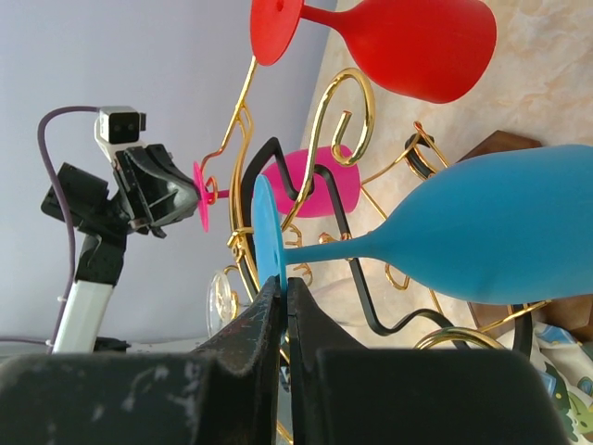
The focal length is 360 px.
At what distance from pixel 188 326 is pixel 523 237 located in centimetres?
104.5

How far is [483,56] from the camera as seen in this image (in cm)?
27.2

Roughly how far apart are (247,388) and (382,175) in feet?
1.812

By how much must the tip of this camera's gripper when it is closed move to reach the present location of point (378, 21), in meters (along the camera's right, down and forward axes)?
(0.061, -0.161, 0.100)

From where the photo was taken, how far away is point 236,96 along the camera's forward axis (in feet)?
2.672

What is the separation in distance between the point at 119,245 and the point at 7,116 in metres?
0.413

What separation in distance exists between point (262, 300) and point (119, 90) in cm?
76.9

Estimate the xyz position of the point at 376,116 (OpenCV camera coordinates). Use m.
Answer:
(0.131, -0.178, 0.591)

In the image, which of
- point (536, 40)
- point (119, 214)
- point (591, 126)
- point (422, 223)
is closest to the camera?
point (422, 223)

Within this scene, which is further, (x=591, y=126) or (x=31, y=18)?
(x=31, y=18)

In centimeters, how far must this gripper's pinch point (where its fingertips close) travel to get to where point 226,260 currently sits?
88.4

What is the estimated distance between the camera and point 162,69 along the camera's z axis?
738 millimetres

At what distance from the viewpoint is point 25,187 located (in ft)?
2.448

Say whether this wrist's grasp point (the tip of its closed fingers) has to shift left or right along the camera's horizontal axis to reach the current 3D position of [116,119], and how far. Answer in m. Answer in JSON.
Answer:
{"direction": "left", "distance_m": 0.215}

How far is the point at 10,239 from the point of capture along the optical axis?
2.564ft

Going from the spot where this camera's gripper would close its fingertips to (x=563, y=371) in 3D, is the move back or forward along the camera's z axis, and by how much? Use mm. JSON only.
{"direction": "forward", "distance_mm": 146}

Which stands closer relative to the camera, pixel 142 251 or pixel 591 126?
pixel 591 126

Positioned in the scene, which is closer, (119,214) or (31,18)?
(119,214)

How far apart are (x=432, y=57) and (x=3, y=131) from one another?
78.8 centimetres

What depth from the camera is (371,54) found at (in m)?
0.269

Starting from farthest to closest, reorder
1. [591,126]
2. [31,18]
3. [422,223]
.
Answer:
1. [31,18]
2. [591,126]
3. [422,223]

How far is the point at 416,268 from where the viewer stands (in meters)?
0.162

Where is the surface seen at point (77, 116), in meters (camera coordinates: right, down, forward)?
(-0.440, -0.220, 0.721)

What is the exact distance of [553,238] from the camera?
5.33 inches

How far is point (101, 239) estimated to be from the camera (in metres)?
0.495

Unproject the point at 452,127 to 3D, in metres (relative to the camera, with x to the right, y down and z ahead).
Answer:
(0.195, -0.123, 0.451)

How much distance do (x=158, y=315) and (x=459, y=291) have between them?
0.985m
